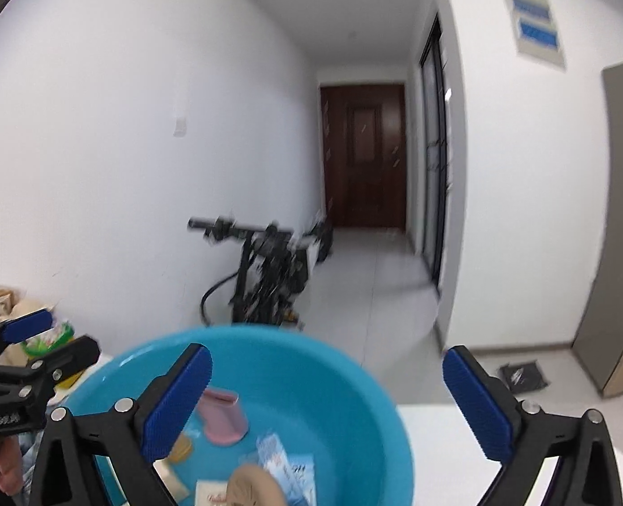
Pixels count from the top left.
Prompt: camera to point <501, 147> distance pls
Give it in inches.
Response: 37.5 in

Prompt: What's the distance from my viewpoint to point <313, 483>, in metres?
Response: 0.188 m

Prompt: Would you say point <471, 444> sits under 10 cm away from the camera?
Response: No

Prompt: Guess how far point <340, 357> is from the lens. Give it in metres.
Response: 0.268 m

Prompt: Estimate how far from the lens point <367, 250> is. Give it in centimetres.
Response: 320.8 cm

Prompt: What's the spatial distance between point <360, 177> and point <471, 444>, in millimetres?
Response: 3738 mm

